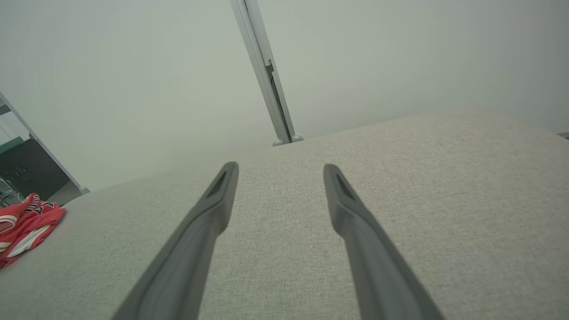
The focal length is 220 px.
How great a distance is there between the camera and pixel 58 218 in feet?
1.493

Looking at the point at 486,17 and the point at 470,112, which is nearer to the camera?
the point at 470,112

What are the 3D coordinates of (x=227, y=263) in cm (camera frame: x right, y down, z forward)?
(-6.0, 11.5, 23.3)

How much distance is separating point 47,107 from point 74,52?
28.7 cm

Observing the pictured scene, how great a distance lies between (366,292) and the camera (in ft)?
0.201

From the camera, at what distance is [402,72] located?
611 millimetres

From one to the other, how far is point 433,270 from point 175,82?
77.1cm

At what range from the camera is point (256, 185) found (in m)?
0.342

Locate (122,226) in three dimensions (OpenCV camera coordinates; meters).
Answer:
(-0.268, 0.116, 0.355)

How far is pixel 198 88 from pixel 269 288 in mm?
653

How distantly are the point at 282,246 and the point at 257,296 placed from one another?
0.174ft

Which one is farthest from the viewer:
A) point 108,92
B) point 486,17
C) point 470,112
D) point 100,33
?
point 108,92

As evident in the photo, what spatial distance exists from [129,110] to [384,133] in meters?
0.820

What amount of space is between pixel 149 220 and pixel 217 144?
47.2 centimetres

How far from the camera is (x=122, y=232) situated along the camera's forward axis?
1.112 feet

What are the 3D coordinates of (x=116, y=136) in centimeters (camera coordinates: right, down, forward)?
(-63.7, -7.8, 81.9)

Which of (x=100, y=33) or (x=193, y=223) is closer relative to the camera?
(x=193, y=223)

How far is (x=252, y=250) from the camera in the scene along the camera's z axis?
0.240 meters

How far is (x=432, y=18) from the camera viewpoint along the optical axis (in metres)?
0.537

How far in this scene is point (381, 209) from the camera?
0.786ft

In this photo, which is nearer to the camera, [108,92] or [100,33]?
[100,33]

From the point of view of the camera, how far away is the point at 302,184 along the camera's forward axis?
1.025 ft

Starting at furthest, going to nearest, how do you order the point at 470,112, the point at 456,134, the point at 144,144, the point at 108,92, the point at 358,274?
the point at 144,144 > the point at 108,92 > the point at 470,112 > the point at 456,134 > the point at 358,274
